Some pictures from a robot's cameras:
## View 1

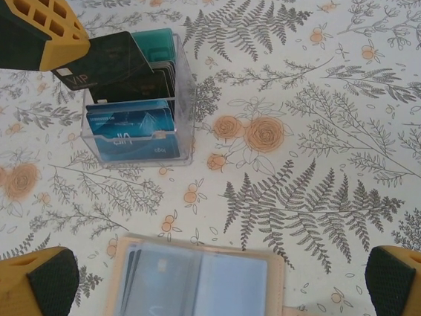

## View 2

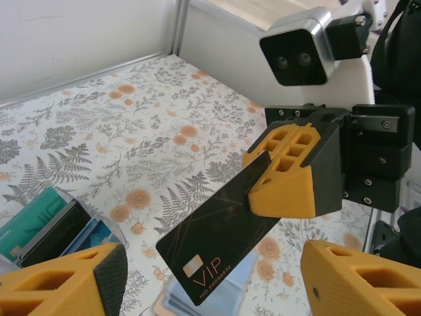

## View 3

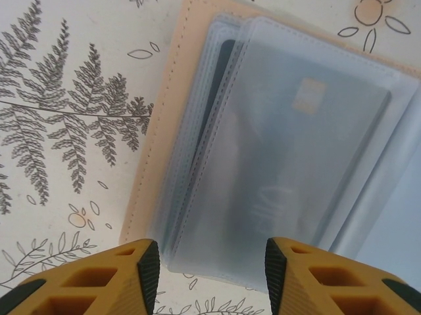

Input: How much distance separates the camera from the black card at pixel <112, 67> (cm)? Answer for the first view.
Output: 25.5
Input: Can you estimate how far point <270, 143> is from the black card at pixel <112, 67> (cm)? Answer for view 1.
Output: 16.4
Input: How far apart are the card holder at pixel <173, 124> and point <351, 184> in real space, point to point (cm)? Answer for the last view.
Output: 7.5
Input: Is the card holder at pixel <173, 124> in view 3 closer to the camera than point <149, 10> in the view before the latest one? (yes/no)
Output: Yes
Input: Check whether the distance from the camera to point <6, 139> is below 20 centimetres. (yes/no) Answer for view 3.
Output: Yes
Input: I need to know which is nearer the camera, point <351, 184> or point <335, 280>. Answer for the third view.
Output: point <335, 280>
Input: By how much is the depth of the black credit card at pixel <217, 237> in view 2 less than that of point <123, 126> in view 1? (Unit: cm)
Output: 15.4
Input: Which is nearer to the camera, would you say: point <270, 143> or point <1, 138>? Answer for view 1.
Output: point <270, 143>
